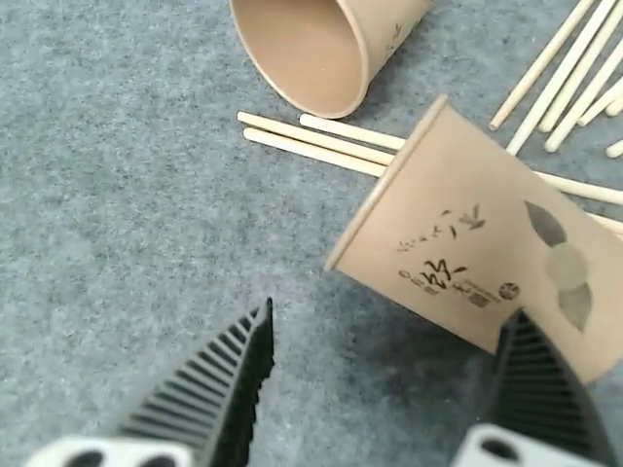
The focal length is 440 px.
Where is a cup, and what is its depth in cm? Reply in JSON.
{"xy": [477, 264], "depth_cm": 11.6}
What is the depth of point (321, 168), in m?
0.19
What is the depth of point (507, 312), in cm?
11.8
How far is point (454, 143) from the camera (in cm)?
11.5
